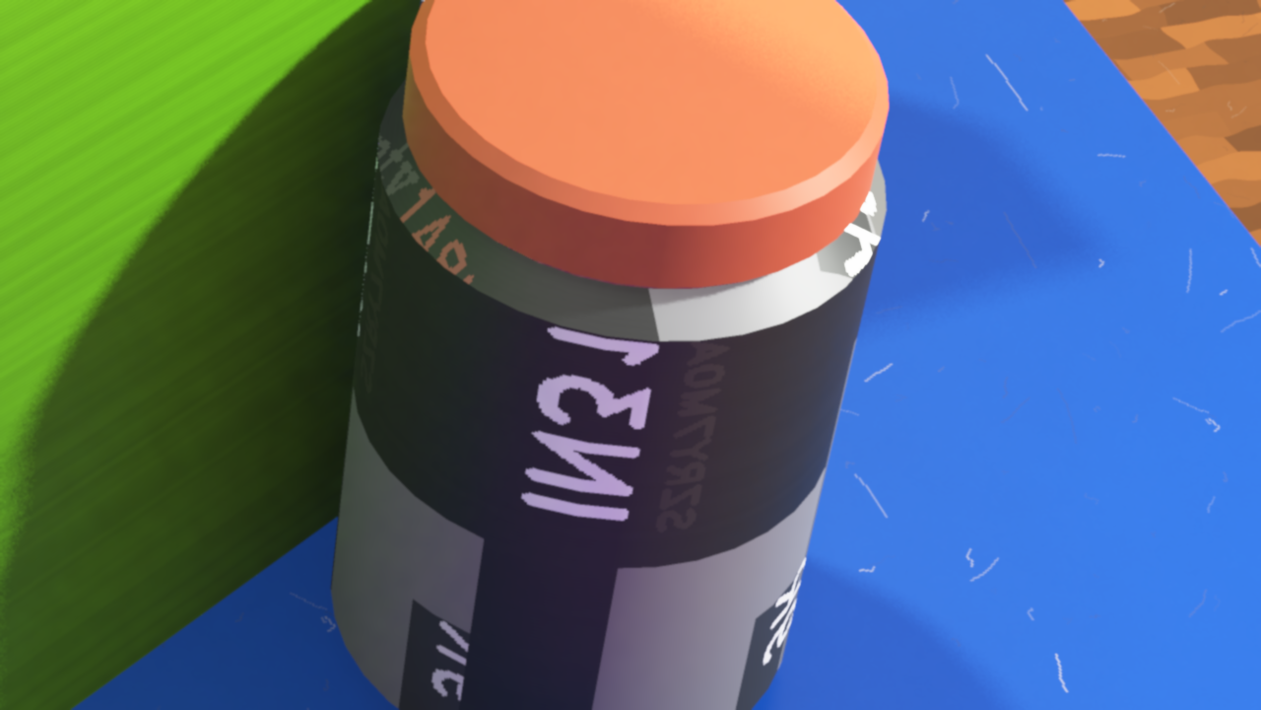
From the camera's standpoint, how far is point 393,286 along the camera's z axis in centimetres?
50.9

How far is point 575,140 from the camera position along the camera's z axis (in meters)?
0.487

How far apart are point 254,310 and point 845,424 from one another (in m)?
0.128

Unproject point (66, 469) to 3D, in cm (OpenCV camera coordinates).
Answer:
(-8.0, 1.6, 51.5)

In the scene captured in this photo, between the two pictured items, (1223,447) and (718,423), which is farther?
(1223,447)

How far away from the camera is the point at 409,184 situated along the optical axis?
50.3 cm

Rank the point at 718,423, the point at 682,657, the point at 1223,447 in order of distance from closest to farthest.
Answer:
1. the point at 718,423
2. the point at 682,657
3. the point at 1223,447

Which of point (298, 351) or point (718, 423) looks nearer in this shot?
point (718, 423)

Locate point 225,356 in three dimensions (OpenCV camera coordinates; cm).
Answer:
(-5.9, 0.0, 53.4)

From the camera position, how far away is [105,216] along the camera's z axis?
48.9 centimetres

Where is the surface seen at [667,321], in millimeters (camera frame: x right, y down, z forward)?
(5, -4, 490)

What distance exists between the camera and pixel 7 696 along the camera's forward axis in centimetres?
53.5

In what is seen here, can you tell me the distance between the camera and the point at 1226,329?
0.653 meters

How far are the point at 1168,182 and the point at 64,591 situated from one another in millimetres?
247

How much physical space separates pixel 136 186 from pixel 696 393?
0.265ft

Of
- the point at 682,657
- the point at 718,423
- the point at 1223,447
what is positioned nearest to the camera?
the point at 718,423

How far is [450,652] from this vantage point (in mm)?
537

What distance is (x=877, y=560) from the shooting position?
598mm

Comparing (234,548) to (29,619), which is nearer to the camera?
(29,619)

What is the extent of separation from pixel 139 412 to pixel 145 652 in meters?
0.054

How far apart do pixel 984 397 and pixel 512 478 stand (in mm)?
144

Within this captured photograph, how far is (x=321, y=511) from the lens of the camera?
22.99 inches

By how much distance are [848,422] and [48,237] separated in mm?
184
